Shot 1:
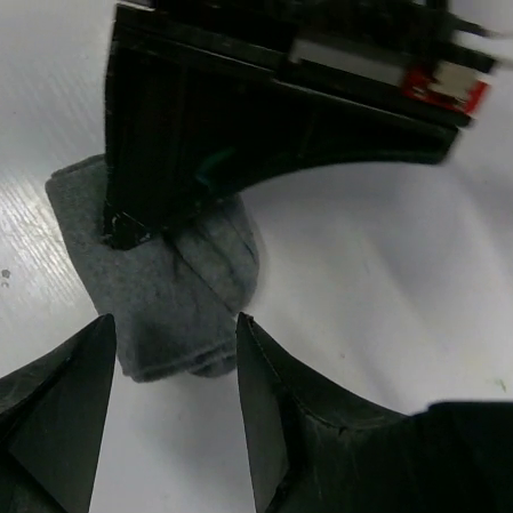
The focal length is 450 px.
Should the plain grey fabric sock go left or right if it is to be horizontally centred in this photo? right
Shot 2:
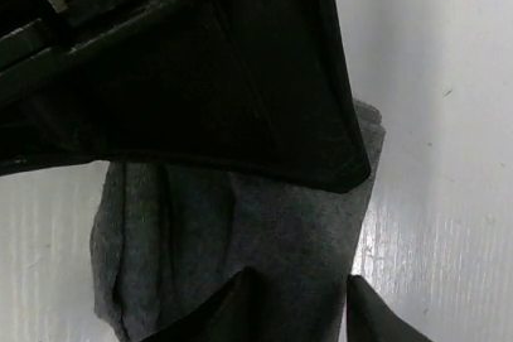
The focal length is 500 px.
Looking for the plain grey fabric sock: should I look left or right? left
